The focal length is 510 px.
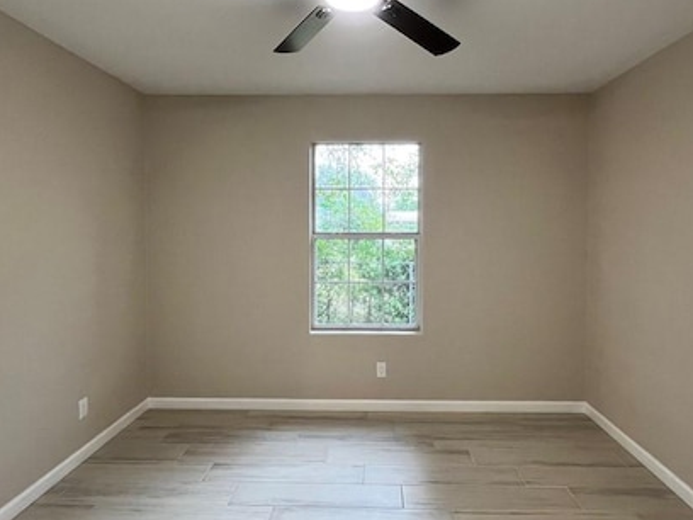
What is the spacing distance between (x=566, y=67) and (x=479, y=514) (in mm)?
2625

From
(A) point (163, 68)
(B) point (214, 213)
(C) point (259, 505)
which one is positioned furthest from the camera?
(B) point (214, 213)

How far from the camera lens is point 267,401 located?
13.0ft

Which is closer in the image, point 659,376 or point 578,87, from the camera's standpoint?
point 659,376

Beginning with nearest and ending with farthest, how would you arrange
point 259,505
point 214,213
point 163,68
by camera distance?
point 259,505, point 163,68, point 214,213

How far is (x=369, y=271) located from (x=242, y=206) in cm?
111

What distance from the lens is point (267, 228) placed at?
390 centimetres

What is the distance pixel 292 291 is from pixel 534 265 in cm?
186

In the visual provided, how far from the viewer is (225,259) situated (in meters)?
3.93

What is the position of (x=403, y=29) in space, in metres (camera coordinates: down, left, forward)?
(-0.91, -0.23, 1.94)

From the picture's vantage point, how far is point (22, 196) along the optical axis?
2574 millimetres

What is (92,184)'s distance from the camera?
126 inches

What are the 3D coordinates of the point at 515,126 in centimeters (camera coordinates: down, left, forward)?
(-102, -129, 376)

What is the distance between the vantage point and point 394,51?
112 inches

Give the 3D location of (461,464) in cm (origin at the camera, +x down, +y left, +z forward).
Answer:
(120, -68, 303)

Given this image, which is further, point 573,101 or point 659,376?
point 573,101

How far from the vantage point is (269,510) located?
258 centimetres

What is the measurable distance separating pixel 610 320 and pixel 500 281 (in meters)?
0.80

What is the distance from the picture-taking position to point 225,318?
396 cm

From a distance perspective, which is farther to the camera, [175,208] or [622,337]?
[175,208]

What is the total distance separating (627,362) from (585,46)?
198 cm

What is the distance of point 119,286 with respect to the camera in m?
3.58

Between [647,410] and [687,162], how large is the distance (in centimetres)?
147
